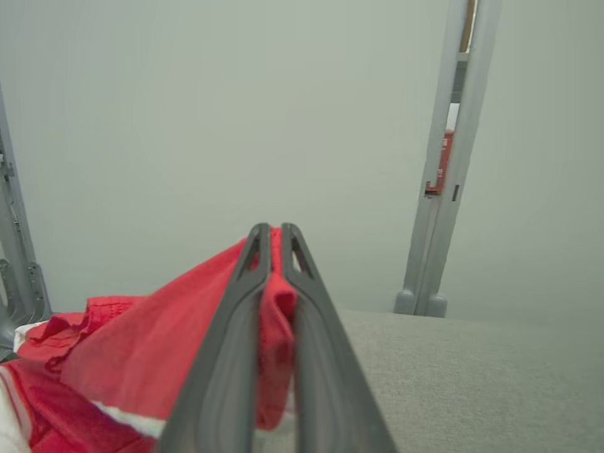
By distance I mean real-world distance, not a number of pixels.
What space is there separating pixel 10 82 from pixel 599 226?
4.319 feet

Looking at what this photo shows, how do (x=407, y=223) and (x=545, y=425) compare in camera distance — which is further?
(x=407, y=223)

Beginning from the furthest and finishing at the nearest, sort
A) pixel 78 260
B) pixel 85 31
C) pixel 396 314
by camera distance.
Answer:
1. pixel 78 260
2. pixel 85 31
3. pixel 396 314

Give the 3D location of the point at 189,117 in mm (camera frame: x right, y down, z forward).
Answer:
(-242, -236, 630)

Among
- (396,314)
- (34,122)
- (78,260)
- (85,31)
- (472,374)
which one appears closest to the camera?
(472,374)

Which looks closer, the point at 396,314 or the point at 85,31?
the point at 396,314

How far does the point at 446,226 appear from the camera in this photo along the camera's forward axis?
0.692 metres

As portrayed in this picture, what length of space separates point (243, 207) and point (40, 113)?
52.2 centimetres

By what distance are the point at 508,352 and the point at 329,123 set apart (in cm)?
47.4

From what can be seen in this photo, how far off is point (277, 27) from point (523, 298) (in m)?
0.779

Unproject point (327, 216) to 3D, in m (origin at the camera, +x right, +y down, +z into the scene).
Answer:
(0.056, -0.024, 0.700)

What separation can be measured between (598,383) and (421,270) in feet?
1.307

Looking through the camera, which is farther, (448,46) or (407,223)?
(407,223)

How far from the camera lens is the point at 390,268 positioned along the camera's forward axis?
0.739 m

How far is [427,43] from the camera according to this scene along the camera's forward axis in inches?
22.95

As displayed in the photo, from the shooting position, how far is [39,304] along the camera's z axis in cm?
79.7

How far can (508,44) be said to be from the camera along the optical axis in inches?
22.58

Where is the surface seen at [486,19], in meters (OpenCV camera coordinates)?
(0.332, -0.373, 0.566)

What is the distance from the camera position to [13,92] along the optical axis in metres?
0.608

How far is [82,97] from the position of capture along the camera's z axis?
24.16 inches

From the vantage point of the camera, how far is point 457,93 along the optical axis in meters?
0.614

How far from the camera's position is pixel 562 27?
56.0 cm

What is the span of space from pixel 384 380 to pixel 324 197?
1.387 feet
